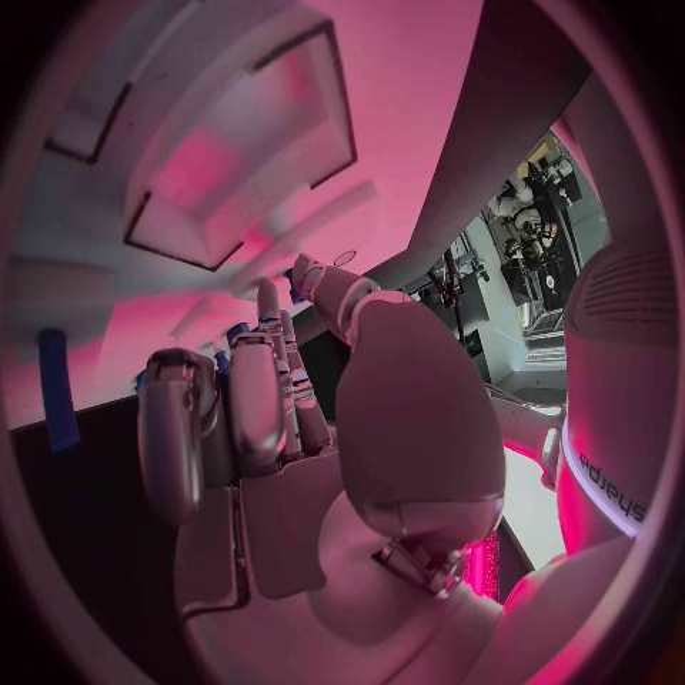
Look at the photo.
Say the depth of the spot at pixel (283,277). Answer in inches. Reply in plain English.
About 5 in.
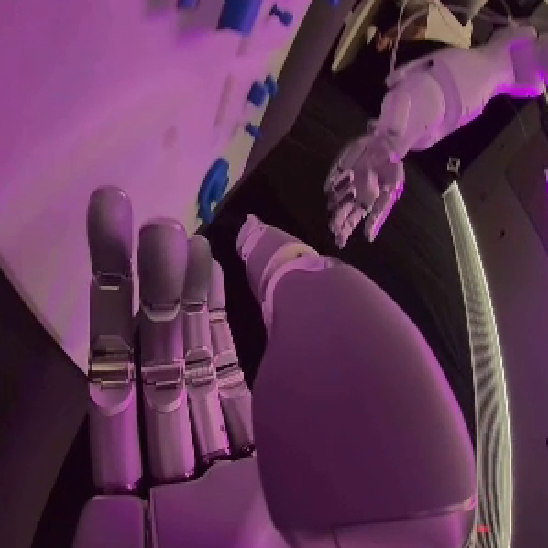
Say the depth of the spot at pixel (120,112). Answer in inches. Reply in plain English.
About 4 in.
